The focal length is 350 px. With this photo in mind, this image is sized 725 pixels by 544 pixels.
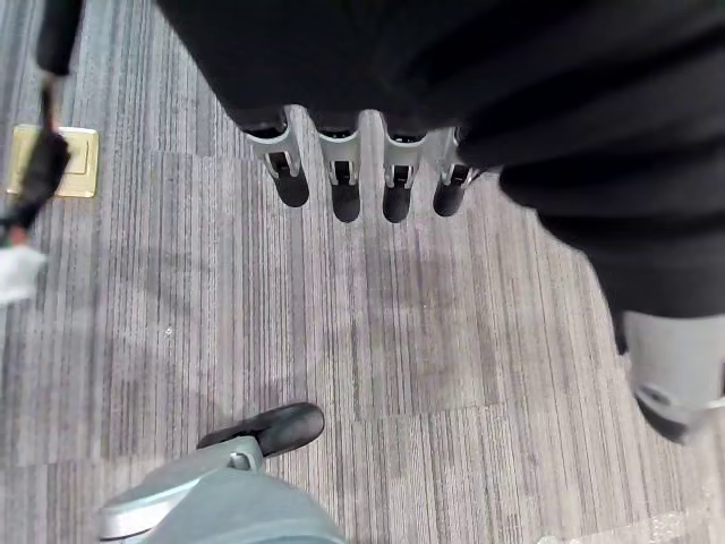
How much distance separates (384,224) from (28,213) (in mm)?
489

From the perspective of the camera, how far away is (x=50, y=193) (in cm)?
28.2

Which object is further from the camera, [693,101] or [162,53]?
[162,53]

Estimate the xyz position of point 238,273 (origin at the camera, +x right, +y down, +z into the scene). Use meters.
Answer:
(-0.218, -0.032, 0.589)

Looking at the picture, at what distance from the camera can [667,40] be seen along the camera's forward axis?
42mm

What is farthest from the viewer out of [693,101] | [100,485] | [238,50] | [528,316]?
[528,316]

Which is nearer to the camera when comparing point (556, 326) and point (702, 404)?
point (702, 404)

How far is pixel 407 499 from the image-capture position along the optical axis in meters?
0.606

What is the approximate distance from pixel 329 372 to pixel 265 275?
19.6 cm

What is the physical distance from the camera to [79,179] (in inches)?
21.52

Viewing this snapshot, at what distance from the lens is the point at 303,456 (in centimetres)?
57.6

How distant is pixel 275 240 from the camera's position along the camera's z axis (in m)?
0.613

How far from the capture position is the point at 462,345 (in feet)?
2.178

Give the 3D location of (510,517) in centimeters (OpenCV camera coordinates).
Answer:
(25.5, 40.7, 64.6)

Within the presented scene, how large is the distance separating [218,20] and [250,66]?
0.010m

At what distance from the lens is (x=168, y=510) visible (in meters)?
0.240

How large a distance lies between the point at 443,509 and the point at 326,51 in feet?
2.328

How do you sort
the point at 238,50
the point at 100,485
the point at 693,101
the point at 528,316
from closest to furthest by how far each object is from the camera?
the point at 693,101 < the point at 238,50 < the point at 100,485 < the point at 528,316

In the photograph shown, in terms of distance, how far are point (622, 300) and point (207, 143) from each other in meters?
0.687

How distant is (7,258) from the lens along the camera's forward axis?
264 mm

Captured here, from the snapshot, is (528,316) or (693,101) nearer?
(693,101)

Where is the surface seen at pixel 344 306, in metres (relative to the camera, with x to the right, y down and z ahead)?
(-0.044, 0.024, 0.623)

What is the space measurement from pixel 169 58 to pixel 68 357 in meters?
0.521
